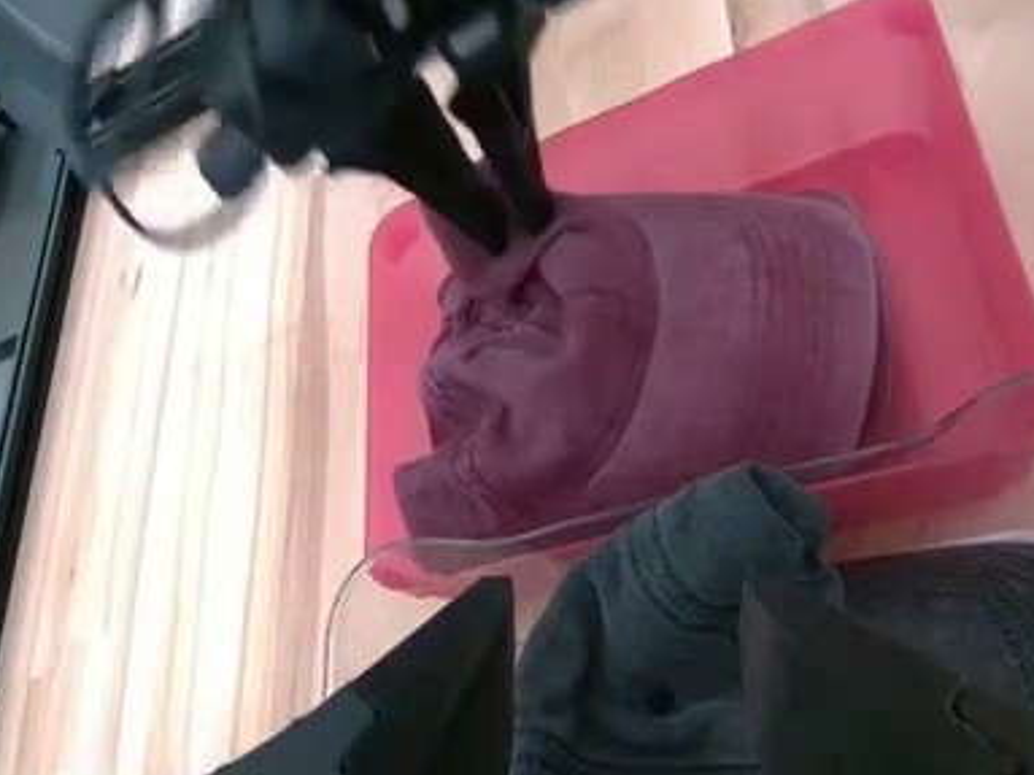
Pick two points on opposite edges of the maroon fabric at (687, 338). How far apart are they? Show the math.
Actual span ~ 17.3 cm
Edge pixels: (422, 387), (878, 303)
Apparent span = sqrt((878 - 422)**2 + (387 - 303)**2) = 464 px
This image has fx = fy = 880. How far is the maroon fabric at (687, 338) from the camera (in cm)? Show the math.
Distance = focal length * actual span / apparent span = 880 * 17.3 / 464 = 32.8 cm
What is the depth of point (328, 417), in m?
0.493
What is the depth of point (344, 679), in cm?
42.5
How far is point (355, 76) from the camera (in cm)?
25.0
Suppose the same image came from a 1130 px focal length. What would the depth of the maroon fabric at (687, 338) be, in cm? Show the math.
Distance = focal length * actual span / apparent span = 1130 * 17.3 / 464 = 42.1 cm
